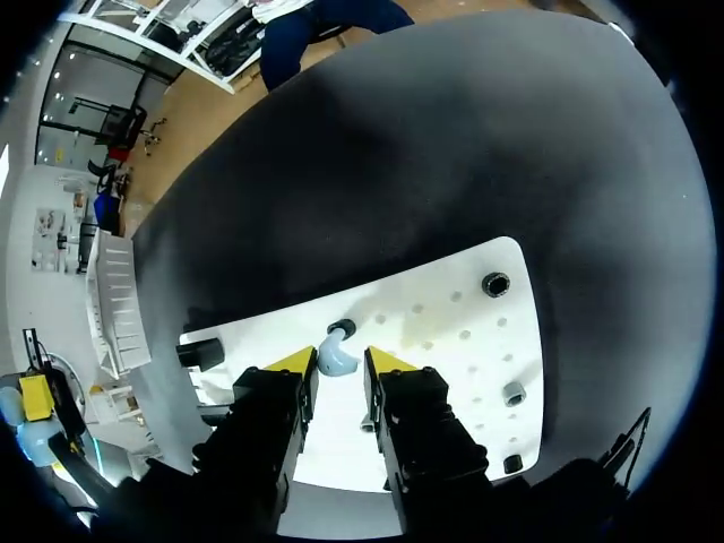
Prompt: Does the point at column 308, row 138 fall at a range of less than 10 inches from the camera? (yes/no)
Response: yes

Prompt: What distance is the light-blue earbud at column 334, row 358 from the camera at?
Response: roughly 3.6 inches

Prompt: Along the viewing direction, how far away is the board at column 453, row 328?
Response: roughly 4.2 inches

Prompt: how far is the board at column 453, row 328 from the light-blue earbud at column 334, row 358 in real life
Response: roughly 2.3 inches

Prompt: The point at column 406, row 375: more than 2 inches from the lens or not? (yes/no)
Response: yes

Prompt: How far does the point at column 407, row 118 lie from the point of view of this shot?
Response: roughly 4.9 inches

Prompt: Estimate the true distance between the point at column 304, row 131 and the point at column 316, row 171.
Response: roughly 1.4 inches

